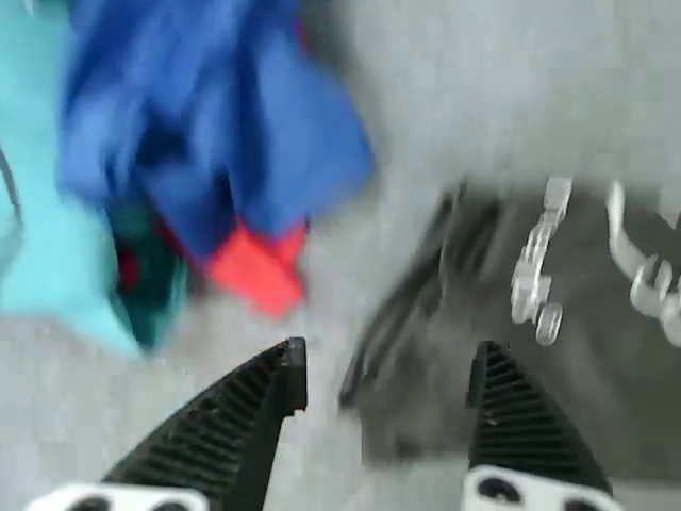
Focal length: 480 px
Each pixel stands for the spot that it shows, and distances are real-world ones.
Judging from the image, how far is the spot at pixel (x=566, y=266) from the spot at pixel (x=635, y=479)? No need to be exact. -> ~13 centimetres
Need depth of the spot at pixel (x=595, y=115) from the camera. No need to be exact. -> ~21 centimetres
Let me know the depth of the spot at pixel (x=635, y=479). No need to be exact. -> ~26 centimetres
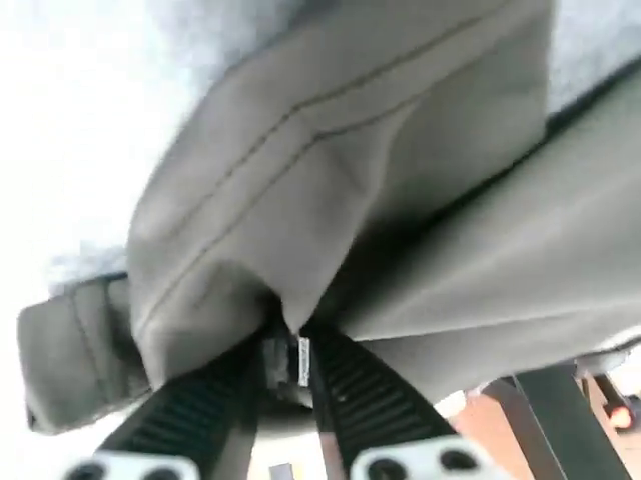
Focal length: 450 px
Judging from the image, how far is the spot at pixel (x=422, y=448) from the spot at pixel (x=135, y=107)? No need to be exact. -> ~8 centimetres
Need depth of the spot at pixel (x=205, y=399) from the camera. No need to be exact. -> ~9 centimetres
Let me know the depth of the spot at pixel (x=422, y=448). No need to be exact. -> ~8 centimetres
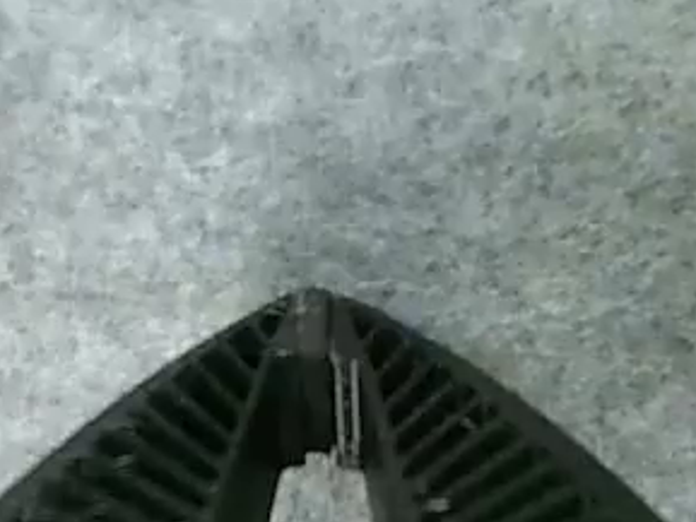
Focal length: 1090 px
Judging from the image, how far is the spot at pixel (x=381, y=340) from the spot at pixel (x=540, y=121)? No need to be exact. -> ~3 centimetres
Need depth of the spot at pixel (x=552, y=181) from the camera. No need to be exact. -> ~12 centimetres
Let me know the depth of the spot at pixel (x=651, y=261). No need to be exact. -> ~12 centimetres
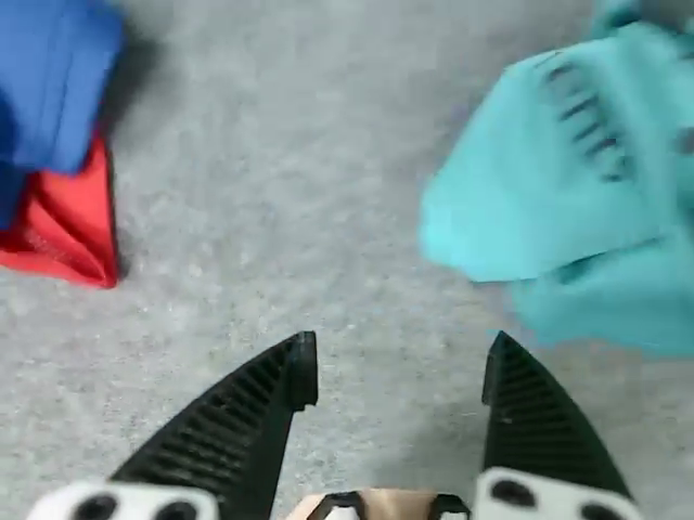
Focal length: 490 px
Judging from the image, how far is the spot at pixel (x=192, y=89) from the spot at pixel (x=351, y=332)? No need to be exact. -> ~12 centimetres
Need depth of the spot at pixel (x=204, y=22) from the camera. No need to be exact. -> ~17 centimetres
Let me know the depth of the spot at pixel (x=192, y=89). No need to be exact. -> ~18 centimetres
